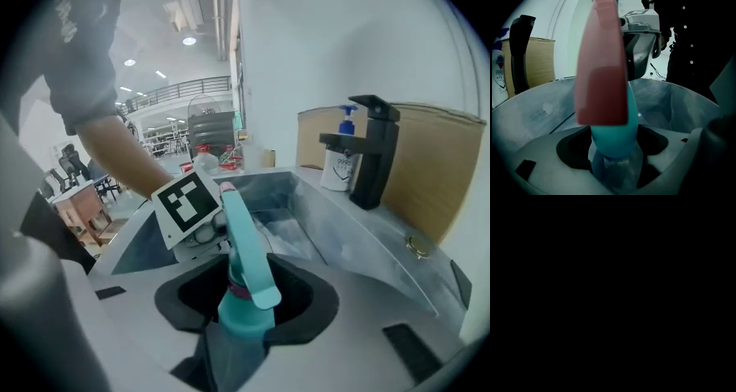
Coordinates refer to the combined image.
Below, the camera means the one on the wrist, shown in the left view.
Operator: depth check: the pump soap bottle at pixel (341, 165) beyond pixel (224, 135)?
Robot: No.
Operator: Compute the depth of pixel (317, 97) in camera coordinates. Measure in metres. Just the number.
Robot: 0.346
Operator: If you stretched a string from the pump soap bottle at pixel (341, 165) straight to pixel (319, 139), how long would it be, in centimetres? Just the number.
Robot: 11.8
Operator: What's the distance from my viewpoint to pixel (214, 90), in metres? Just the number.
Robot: 4.006
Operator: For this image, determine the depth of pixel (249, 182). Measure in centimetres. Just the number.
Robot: 36.8
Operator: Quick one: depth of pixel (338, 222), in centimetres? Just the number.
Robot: 18.5
